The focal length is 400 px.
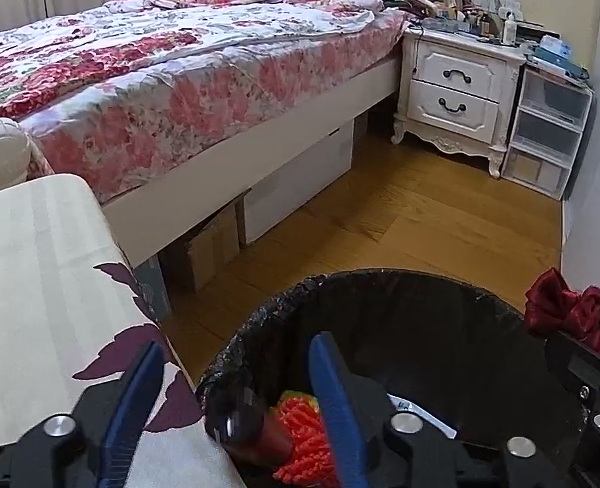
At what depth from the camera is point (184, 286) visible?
1.050 meters

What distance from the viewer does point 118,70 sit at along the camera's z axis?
631 millimetres

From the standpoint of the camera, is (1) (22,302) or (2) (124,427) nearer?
(2) (124,427)

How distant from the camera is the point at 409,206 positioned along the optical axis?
1.453 m

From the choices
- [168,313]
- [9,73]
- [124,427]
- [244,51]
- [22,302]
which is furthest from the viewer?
[168,313]

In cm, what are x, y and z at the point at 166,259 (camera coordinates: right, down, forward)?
(-34.1, 4.1, 99.3)

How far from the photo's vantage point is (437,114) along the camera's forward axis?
165.9 cm

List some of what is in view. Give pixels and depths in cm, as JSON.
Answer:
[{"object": "nightstand", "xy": [453, 96], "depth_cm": 157.3}, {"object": "big bed", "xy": [165, 69], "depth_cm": 68.3}]

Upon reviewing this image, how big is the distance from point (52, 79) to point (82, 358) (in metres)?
0.574

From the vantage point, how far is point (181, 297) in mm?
1050

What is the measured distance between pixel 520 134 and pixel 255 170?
4.110 ft

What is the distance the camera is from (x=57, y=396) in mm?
151

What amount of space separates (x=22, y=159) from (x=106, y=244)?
34.6 centimetres

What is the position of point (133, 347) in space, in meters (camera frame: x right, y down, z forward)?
(-0.081, 0.052, 0.181)

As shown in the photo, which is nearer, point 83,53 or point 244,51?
point 83,53

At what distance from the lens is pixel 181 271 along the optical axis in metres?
1.010

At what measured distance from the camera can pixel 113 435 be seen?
0.070m

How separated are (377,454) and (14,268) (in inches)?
9.67
